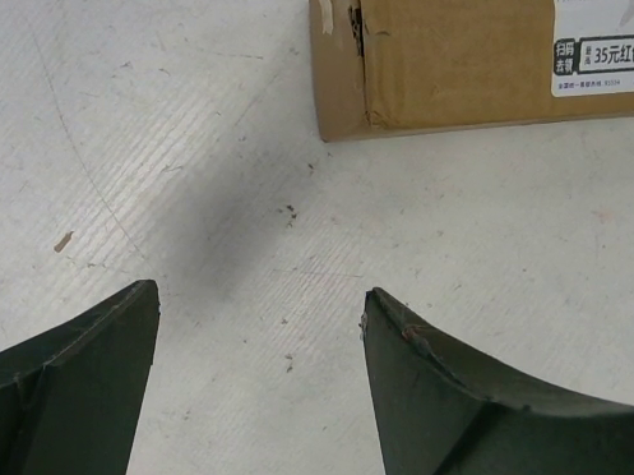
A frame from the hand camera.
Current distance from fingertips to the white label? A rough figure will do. About 0.17 metres from the white label.
